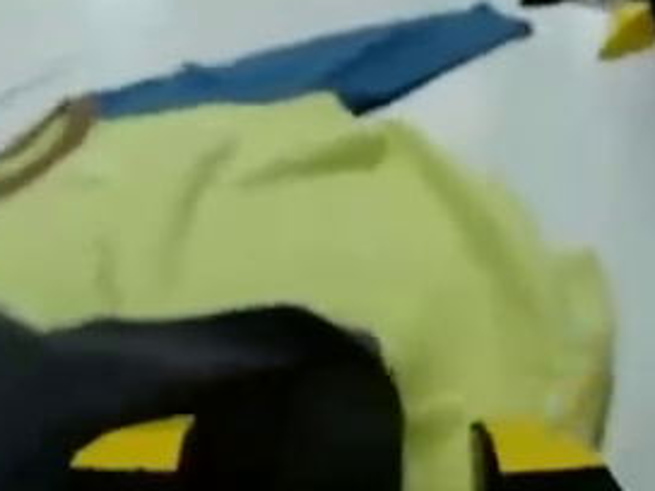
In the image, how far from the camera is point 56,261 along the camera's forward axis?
8.98 inches

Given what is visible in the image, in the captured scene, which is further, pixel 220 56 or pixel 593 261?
pixel 220 56

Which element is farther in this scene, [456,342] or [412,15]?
[412,15]

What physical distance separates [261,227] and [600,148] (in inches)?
9.34

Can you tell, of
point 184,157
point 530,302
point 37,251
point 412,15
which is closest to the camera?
point 530,302

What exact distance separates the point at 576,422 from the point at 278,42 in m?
0.394

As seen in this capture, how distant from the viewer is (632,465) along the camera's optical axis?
15.8cm

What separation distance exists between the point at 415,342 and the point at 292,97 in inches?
8.21

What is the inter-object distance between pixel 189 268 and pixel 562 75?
35.6 cm

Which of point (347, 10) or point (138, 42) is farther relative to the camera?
point (347, 10)

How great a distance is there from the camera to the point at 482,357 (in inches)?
7.44

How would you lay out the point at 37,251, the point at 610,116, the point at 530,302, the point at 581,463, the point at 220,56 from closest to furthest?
the point at 581,463 < the point at 530,302 < the point at 37,251 < the point at 610,116 < the point at 220,56

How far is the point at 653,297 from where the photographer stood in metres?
0.218

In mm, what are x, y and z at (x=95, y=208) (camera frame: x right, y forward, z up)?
(-127, 259, 19)

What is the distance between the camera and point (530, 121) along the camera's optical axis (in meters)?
0.337

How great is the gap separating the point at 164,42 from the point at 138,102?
0.134m

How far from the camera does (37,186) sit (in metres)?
0.272

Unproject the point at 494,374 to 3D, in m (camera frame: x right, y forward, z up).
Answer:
(0.061, 0.178, -0.048)

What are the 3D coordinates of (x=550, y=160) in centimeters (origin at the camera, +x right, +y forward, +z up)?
(14.2, 30.1, 5.3)

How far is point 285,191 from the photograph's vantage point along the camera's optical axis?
271 millimetres

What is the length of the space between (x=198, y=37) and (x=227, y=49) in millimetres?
49

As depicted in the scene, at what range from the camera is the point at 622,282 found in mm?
226

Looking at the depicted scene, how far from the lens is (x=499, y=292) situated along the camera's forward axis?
19.9 centimetres
